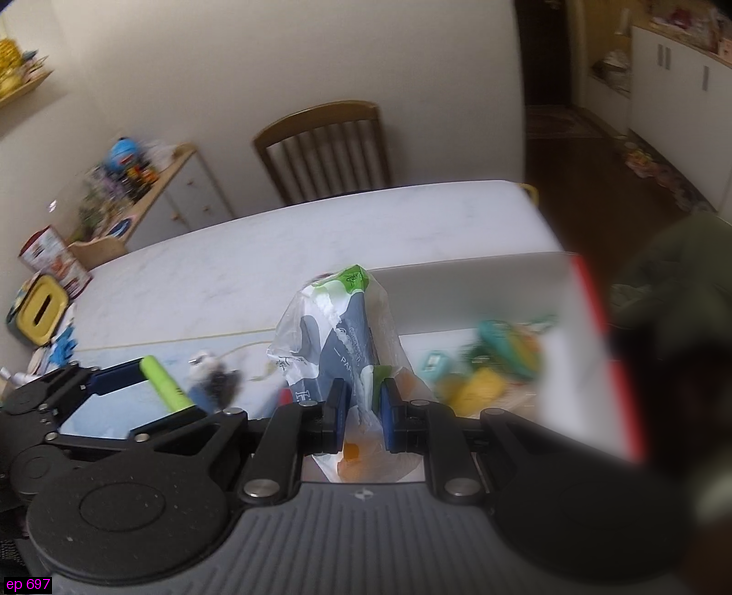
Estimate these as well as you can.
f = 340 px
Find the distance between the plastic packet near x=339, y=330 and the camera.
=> Approximately 0.152 m.
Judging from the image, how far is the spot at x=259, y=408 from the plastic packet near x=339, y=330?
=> 0.291 m or so.
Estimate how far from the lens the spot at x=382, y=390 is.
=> The camera is 0.122 m from the spot at x=382, y=390.
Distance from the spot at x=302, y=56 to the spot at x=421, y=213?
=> The distance is about 0.841 m.
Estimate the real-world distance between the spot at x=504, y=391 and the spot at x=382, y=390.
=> They're about 0.226 m apart.
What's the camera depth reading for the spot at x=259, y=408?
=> 0.393 m from the camera.
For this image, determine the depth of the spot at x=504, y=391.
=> Roughly 0.300 m.
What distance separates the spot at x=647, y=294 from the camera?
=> The depth is 0.538 m.
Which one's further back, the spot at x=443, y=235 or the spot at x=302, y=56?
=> That would be the spot at x=302, y=56.
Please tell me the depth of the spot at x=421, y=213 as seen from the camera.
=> The camera is 0.547 m from the spot at x=421, y=213.
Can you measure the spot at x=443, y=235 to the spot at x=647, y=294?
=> roughly 0.491 m
